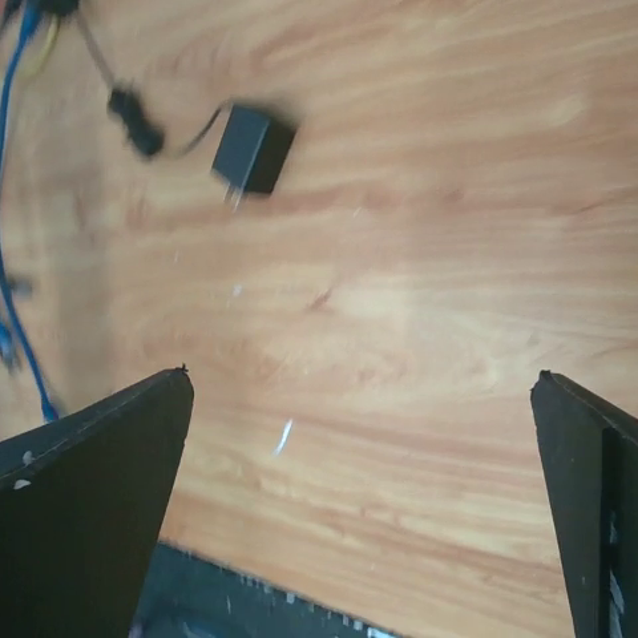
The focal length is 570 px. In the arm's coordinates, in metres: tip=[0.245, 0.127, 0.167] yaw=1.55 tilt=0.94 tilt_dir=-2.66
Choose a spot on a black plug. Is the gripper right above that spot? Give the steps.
Black plug: at (259, 133)
Where the gripper would land: (543, 326)
Gap right in the picture ≈ -0.160 m
Gap up in the picture ≈ 0.109 m
Picture right, in the arm's axes = (cos(yaw), sin(yaw)) = (cos(1.55), sin(1.55)) = (0.021, 1.000)
Picture up, in the arm's axes = (-sin(yaw), cos(yaw)) = (-1.000, 0.021)
Move = gap right × picture right + gap up × picture up = -0.160 × (0.021, 1.000) + 0.109 × (-1.000, 0.021) = (-0.112, -0.158) m
Goal = tip + move = (0.245, 0.127) + (-0.112, -0.158) = (0.133, -0.031) m
Length of the move = √((-0.112)² + (-0.158)²) = 0.194 m
Lined up (within 0.02 m)? 0.194 ≥ 0.02, so no
